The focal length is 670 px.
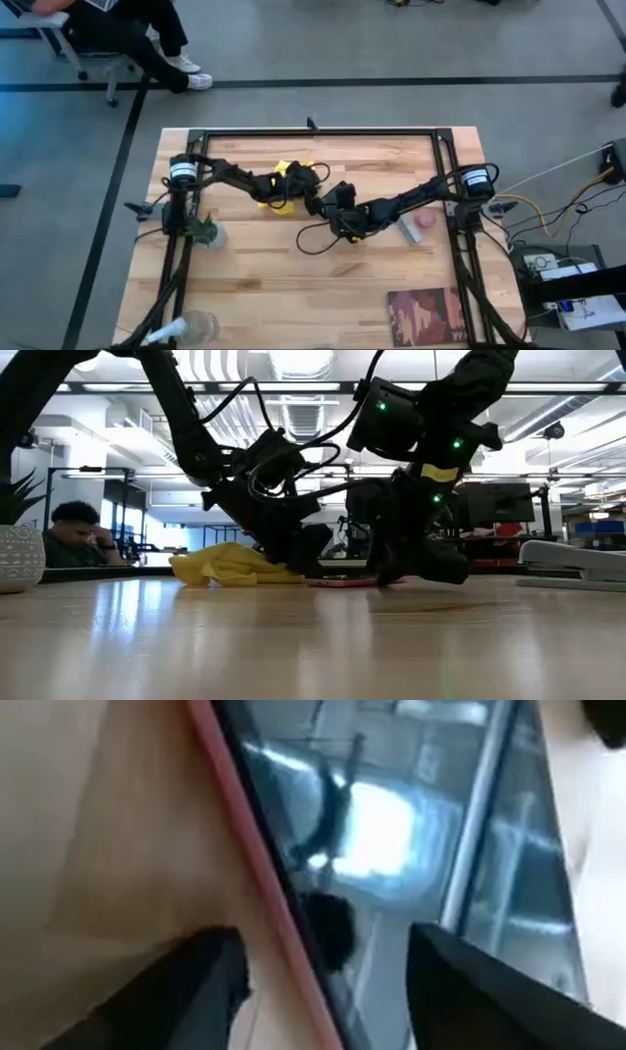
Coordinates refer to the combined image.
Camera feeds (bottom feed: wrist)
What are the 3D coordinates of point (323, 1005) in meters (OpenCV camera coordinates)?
(0.001, 0.022, 0.115)

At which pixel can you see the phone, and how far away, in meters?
(397, 784), 0.116 meters

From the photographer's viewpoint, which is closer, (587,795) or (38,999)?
(38,999)

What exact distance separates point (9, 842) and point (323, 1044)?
69 millimetres

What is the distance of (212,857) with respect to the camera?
10.1cm

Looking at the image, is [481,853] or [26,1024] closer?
[26,1024]

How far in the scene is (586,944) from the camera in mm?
190

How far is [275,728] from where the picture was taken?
9.6cm

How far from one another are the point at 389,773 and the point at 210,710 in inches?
1.46

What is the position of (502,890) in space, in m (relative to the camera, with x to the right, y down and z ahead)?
(0.040, 0.003, 0.146)

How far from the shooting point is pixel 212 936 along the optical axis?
0.322 feet

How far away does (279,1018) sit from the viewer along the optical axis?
0.117 metres

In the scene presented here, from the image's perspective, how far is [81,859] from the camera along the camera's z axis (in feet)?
0.286

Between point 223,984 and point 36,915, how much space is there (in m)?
0.028

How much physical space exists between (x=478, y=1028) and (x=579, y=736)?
4.34 inches

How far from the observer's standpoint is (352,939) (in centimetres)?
11.6

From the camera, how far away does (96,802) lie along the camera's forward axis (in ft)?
0.285

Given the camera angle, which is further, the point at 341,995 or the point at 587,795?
the point at 587,795
